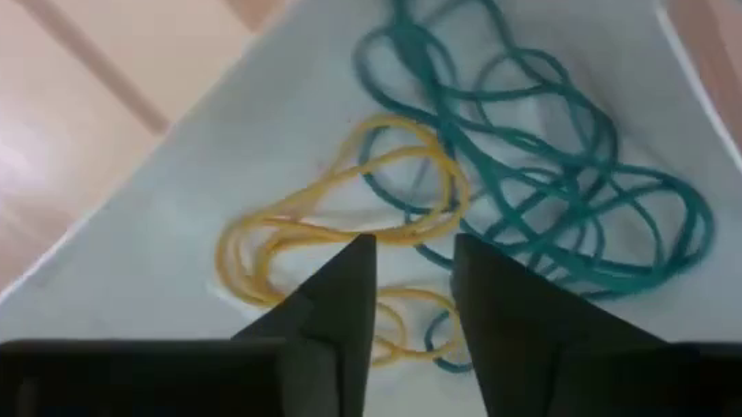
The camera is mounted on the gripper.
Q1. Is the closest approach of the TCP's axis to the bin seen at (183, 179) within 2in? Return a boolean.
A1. false

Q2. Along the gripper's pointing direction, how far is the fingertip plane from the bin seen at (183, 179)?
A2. about 3.6cm

